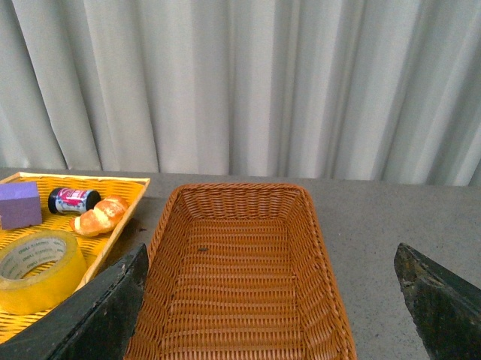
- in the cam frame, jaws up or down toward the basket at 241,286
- down
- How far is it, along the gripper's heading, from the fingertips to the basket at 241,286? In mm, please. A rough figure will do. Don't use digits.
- two hundred thirteen millimetres
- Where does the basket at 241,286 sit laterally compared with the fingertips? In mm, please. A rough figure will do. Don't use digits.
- eight millimetres left
